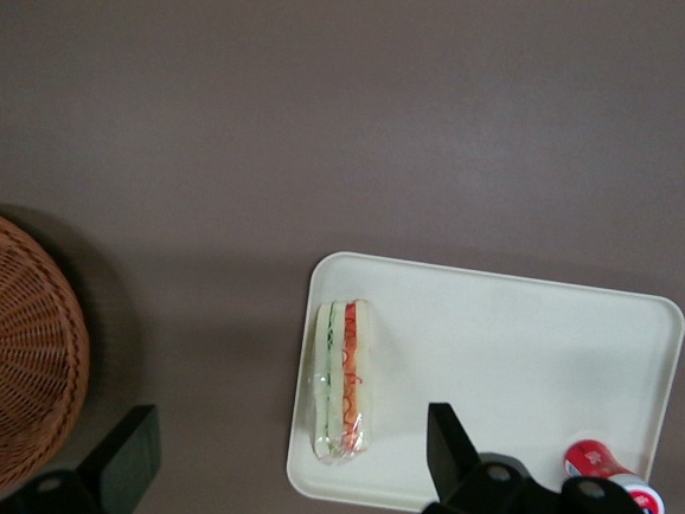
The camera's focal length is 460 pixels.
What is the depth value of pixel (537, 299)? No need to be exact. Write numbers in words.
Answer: Four hundred sixty millimetres.
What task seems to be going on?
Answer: Moving food and drink items
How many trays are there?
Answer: One
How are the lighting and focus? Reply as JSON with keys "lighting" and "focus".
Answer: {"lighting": "dim", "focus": "mostly sharp"}
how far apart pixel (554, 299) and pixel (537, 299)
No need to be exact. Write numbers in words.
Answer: Seventeen millimetres.
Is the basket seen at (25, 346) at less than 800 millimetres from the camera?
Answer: Yes.
